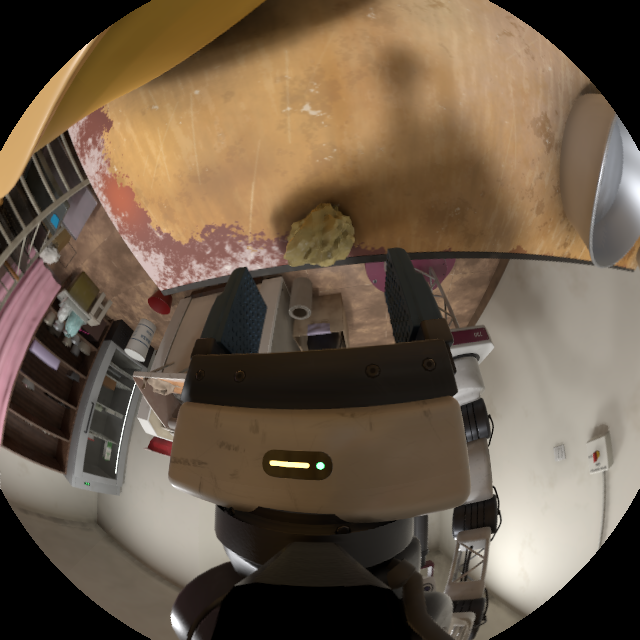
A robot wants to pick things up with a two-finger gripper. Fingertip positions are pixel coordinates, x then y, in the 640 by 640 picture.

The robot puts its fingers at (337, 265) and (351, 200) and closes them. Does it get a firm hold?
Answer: Yes

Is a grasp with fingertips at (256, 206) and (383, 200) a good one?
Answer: No

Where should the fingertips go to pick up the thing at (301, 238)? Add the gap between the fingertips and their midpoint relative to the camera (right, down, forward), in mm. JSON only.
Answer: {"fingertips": [[272, 231], [367, 233]], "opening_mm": 72, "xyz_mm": [0, -66, 153]}

